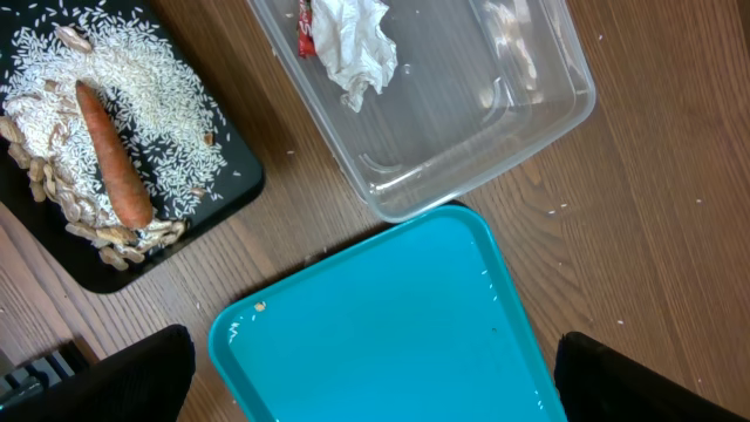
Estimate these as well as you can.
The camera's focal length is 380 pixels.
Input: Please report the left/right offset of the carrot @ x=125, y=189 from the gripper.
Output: left by 20.8 centimetres
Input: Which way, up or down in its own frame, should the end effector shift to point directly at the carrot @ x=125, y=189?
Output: down
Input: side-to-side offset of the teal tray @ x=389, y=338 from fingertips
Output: right by 1.4 centimetres
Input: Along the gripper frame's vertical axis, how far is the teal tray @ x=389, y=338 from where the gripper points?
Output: down by 22.3 centimetres
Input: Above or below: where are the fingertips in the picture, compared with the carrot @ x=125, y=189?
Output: below
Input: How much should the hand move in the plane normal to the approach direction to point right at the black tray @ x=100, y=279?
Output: left by 24.8 centimetres, down by 13.0 centimetres
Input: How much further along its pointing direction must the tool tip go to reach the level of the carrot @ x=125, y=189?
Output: 21.8 centimetres
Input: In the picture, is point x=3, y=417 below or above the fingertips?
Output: below
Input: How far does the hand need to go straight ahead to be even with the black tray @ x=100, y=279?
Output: 20.5 centimetres
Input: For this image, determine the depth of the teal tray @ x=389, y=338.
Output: 40.0 centimetres
